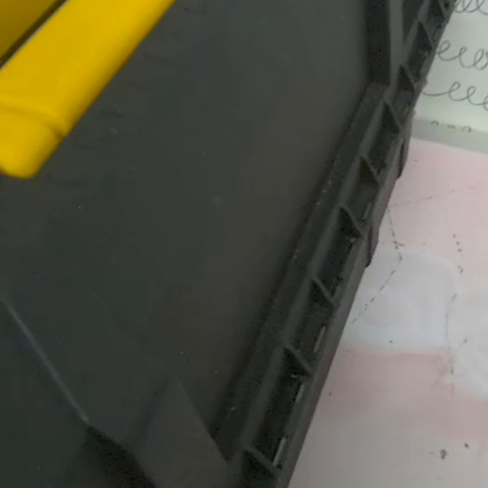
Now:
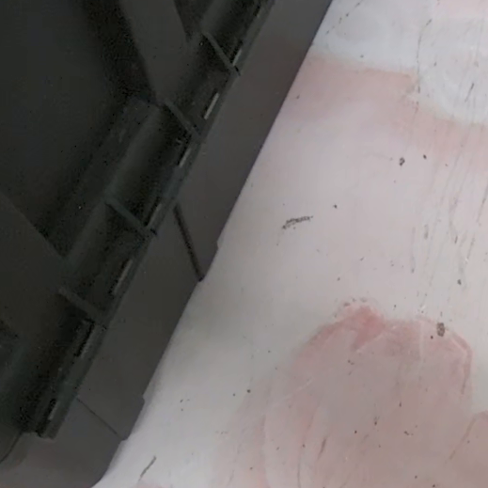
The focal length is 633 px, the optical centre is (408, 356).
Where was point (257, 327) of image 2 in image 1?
out of view
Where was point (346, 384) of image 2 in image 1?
out of view
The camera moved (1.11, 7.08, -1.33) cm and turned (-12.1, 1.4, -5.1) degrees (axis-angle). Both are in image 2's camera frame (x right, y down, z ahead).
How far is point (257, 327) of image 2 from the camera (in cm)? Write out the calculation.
In image 1: out of view, so can't triangulate
Depth by eye: about 27.5 cm
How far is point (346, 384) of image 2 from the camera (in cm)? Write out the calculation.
In image 1: out of view, so can't triangulate
Depth by eye: about 27.0 cm
